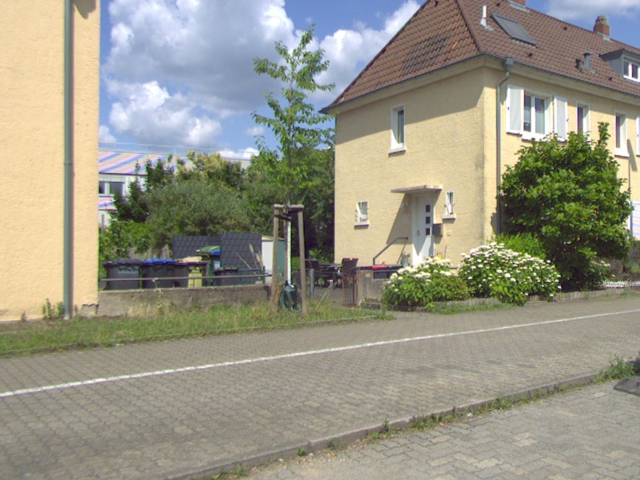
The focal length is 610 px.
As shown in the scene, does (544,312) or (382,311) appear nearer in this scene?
(544,312)

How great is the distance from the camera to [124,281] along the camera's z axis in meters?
11.5

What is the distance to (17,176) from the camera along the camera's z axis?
10252 mm

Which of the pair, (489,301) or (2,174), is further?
(489,301)

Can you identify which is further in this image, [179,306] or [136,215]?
[136,215]

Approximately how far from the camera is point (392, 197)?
1998 centimetres

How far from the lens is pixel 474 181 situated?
55.2 feet

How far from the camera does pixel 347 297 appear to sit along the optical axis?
14589mm

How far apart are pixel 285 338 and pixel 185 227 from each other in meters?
17.1

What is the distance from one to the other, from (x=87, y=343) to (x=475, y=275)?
8.63m

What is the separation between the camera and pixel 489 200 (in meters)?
16.5

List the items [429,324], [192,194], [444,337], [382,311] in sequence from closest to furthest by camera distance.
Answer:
[444,337] < [429,324] < [382,311] < [192,194]

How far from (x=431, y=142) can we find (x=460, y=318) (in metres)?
8.67

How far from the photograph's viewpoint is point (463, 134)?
677 inches

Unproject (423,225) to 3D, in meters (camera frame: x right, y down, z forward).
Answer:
(3.25, -0.44, 18.98)

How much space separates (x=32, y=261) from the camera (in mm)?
10351

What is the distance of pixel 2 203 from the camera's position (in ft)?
33.2

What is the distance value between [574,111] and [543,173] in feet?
13.9

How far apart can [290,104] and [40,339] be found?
17.7ft

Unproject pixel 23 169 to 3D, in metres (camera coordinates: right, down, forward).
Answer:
(-4.70, -1.08, 10.29)

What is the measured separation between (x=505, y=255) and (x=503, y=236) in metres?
3.23

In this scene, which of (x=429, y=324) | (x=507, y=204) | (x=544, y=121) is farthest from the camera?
(x=544, y=121)

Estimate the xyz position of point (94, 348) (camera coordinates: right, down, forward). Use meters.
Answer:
(-2.77, 1.30, 7.94)
